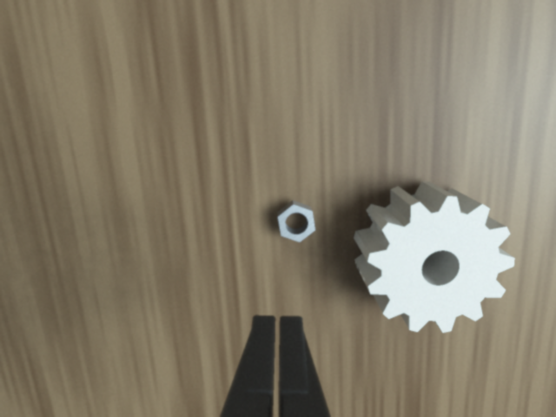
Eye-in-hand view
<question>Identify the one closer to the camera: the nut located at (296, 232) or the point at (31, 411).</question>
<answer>the nut located at (296, 232)</answer>
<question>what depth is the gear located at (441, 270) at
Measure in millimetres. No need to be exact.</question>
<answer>150mm</answer>
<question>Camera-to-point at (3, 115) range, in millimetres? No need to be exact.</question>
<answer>146mm</answer>
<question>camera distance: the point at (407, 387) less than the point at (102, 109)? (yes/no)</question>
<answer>no</answer>
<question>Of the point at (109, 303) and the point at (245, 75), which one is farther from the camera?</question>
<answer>the point at (109, 303)</answer>
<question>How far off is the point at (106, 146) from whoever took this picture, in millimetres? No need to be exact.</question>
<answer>150mm</answer>
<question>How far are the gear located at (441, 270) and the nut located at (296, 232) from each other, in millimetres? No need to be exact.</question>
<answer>55mm</answer>
